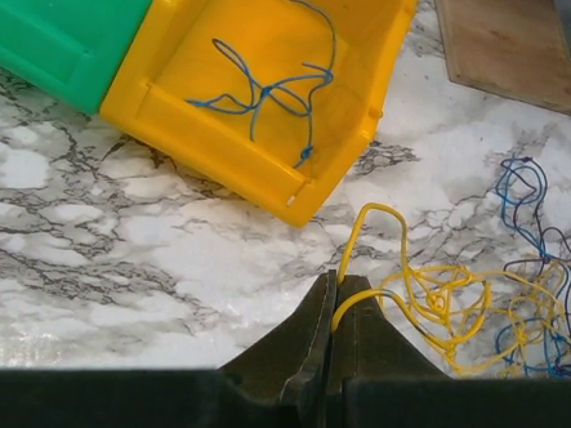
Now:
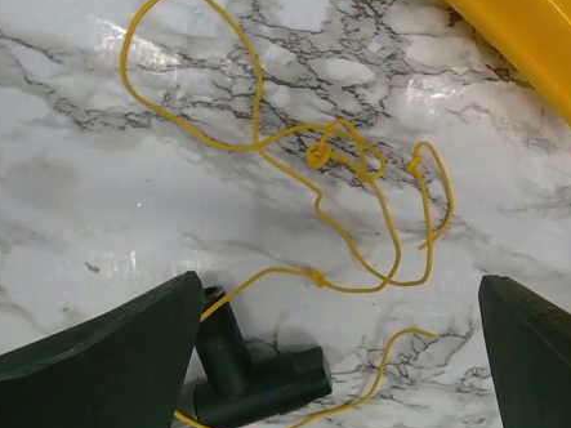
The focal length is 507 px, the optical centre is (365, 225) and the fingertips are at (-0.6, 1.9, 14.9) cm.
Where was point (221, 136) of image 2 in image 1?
out of view
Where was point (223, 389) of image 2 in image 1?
out of view
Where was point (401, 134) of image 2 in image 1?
[138, 252]
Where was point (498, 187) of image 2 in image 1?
[234, 276]
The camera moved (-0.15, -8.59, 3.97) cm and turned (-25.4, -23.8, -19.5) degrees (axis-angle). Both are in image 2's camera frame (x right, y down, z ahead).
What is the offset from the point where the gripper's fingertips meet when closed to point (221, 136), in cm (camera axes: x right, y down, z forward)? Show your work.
In image 1: out of view, so can't triangulate
Estimated depth ≈ 20.8 cm
Right of the camera = (x - centre x) × depth / focal length = (221 - 365) × 20.8 / 507 = -5.9 cm
Down from the camera = (y - centre y) × depth / focal length = (136 - 225) × 20.8 / 507 = -3.7 cm
From the fingertips = (right, down, depth) - fingertips = (-5.9, -3.7, 20.8) - (-0.6, 1.9, 14.9) = (-5.3, -5.6, 5.9) cm
Between the fingers? no
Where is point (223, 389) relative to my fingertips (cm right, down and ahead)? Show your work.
In image 1: out of view, so can't triangulate
Estimated depth ≈ 21.2 cm
Right of the camera = (x - centre x) × depth / focal length = (223 - 365) × 21.2 / 507 = -5.9 cm
Down from the camera = (y - centre y) × depth / focal length = (389 - 225) × 21.2 / 507 = 6.9 cm
From the fingertips = (right, down, depth) - fingertips = (-5.9, 6.9, 21.2) - (-0.6, 1.9, 14.9) = (-5.3, 5.0, 6.3) cm
Between the fingers? no
